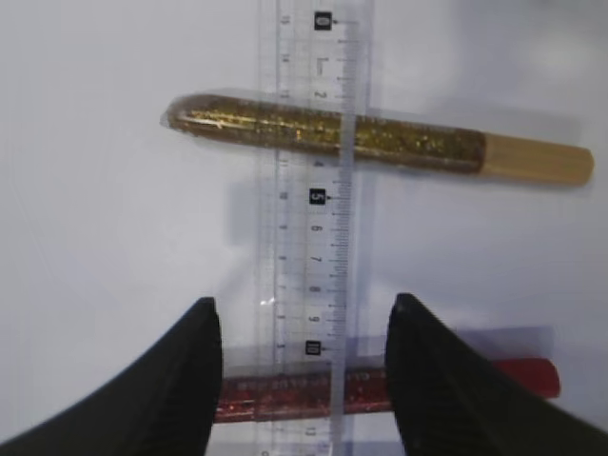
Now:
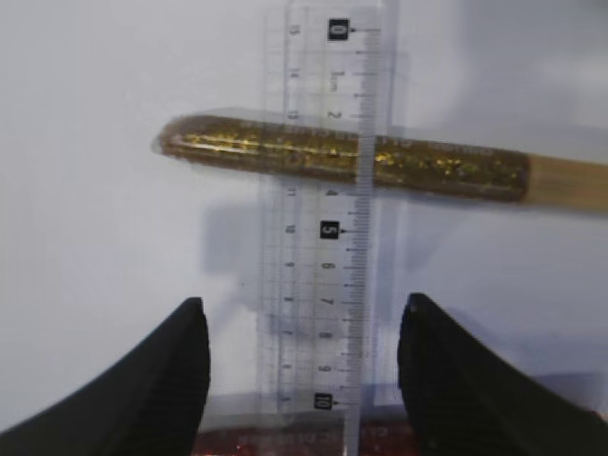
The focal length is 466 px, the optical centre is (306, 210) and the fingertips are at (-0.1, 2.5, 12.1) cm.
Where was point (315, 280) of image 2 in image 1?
[306, 240]
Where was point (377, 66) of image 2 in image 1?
[356, 53]
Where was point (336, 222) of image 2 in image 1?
[323, 189]
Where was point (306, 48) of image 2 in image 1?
[295, 36]
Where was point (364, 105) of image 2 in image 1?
[346, 87]
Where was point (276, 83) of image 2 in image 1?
[269, 66]
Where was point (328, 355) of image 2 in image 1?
[317, 307]
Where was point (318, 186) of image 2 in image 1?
[307, 158]
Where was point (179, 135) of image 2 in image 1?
[184, 111]
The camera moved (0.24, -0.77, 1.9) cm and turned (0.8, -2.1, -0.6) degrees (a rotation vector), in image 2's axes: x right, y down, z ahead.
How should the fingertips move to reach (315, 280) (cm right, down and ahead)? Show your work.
In image 1: (306, 240)
Lens distortion: small
Without the rotation = (306, 240) rotated by (-0.8, 2.1, 0.6) degrees = (323, 247)
Disparity in y = 247 - 280 = -33 px
Pixels from centre = 247 - 210 = 37 px
Depth = (focal length * move down - pixels from centre * move ahead) / disparity = (466 * (-0.77) - 37 * 1.9) / (-33) = (-358.82 - 70.3) / (-33) = -429.12 / (-33) = 13.0 cm
Right of the camera = (x - centre x) * depth / focal length = (315 - 306) * 13.0 / 466 = 0.3 cm
Down from the camera = (y - centre y) * depth / focal length = (280 - 210) * 13.0 / 466 = 2.0 cm
From the fingertips = (right, down, depth) - fingertips = (0.3, 2.0, 13.0) - (-0.1, 2.5, 12.1) = (0.4, -0.5, 0.9) cm
If I closed now, would that point be between the fingertips? maybe
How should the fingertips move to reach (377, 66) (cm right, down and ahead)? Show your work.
In image 1: (356, 53)
Lens distortion: small
Without the rotation = (356, 53) rotated by (-0.8, 2.1, 0.6) degrees = (375, 60)
Disparity in y = 60 - 66 = -6 px, too small to triangulate
Estimated depth: about 11.6 cm
Right of the camera = (x - centre x) * depth / focal length = (377 - 306) * 11.6 / 466 = 1.8 cm
Down from the camera = (y - centre y) * depth / focal length = (66 - 210) * 11.6 / 466 = -3.6 cm
From the fingertips = (right, down, depth) - fingertips = (1.8, -3.6, 11.6) - (-0.1, 2.5, 12.1) = (1.9, -6.1, -0.5) cm
If I closed now, would that point be between the fingertips? no
